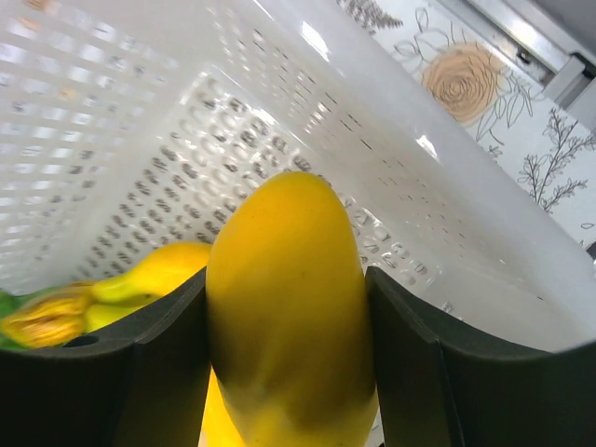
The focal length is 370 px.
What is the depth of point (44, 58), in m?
0.13
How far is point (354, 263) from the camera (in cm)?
11.8
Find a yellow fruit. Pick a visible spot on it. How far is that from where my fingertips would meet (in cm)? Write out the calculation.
Where the fingertips would meet: pixel (294, 274), depth: about 14.9 cm
Yellow fruit: pixel (284, 251), depth: about 10.5 cm
Ahead = object depth - fingertip depth = 10.5 - 14.9 = -4.4 cm
Right of the fingertips: about -0.3 cm
Down from the fingertips: about -1.2 cm
Total distance = sqrt(ahead^2 + right^2 + down^2) = sqrt((-4.4)^2 + (-0.3)^2 + (-1.2)^2) = 4.6 cm
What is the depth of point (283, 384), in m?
0.10
